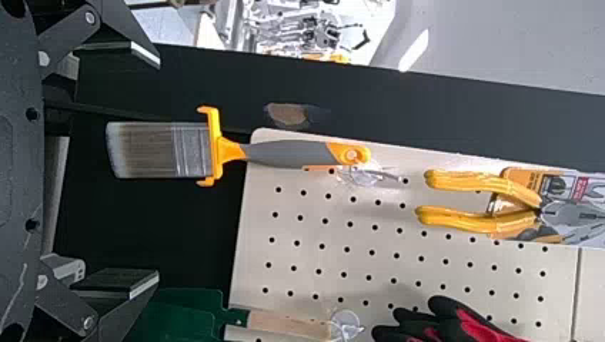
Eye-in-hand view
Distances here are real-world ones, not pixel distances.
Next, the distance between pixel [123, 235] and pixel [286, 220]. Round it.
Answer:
about 0.22 m
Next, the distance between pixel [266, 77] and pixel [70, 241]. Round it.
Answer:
about 0.34 m
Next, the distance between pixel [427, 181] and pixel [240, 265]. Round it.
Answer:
about 0.22 m
